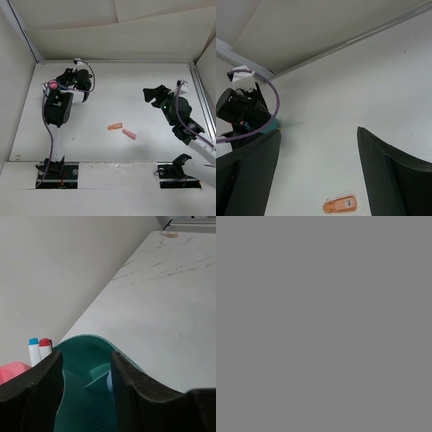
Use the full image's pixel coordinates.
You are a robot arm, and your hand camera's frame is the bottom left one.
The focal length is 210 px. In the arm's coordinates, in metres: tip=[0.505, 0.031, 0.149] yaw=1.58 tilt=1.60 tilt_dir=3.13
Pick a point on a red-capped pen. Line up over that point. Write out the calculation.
Red-capped pen: pixel (45, 346)
Spot straight below the gripper: (110, 373)
Gap right in the picture ~ -0.068 m
Gap up in the picture ~ 0.048 m
Picture right, in the arm's axes = (cos(yaw), sin(yaw)) = (cos(1.58), sin(1.58)) = (-0.009, 1.000)
Picture up, in the arm's axes = (-sin(yaw), cos(yaw)) = (-1.000, -0.009)
Move = gap right * picture right + gap up * picture up = -0.068 * (-0.009, 1.000) + 0.048 * (-1.000, -0.009) = (-0.047, -0.068) m
Goal = tip + move = (0.505, 0.031) + (-0.047, -0.068) = (0.458, -0.037) m
Length of the move = sqrt((-0.047)**2 + (-0.068)**2) = 0.083 m
Lined up before moving (within 0.02 m)? 0.083 >= 0.02, so no
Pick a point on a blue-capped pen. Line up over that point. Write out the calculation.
Blue-capped pen: pixel (33, 350)
Spot straight below the gripper: (110, 373)
Gap right in the picture ~ -0.088 m
Gap up in the picture ~ 0.051 m
Picture right, in the arm's axes = (cos(yaw), sin(yaw)) = (cos(1.58), sin(1.58)) = (-0.009, 1.000)
Picture up, in the arm's axes = (-sin(yaw), cos(yaw)) = (-1.000, -0.009)
Move = gap right * picture right + gap up * picture up = -0.088 * (-0.009, 1.000) + 0.051 * (-1.000, -0.009) = (-0.050, -0.088) m
Goal = tip + move = (0.505, 0.031) + (-0.050, -0.088) = (0.455, -0.057) m
Length of the move = sqrt((-0.050)**2 + (-0.088)**2) = 0.101 m
Lined up before moving (within 0.02 m)? 0.101 >= 0.02, so no
